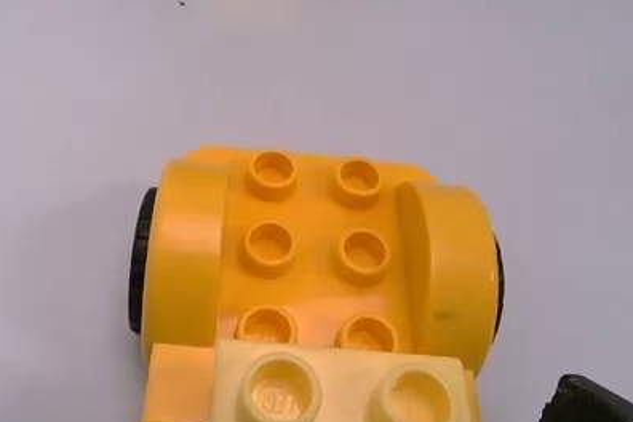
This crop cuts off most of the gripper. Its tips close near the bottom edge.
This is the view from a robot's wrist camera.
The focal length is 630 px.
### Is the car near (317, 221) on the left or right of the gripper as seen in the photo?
right

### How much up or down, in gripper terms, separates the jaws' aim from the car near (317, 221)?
up: 1.6 centimetres

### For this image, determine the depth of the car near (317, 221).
11.3 centimetres

